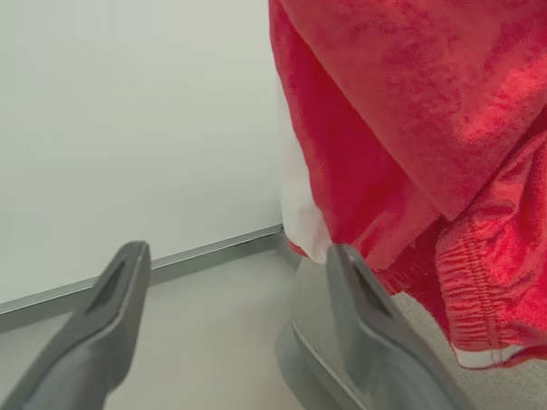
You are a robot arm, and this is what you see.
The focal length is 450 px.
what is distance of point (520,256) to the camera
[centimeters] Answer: 18.6
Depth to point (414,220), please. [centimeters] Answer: 19.5
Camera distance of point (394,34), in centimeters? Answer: 14.0
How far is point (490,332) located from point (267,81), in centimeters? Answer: 56.2
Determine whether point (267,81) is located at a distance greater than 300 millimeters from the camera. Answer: Yes
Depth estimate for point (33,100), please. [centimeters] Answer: 48.4
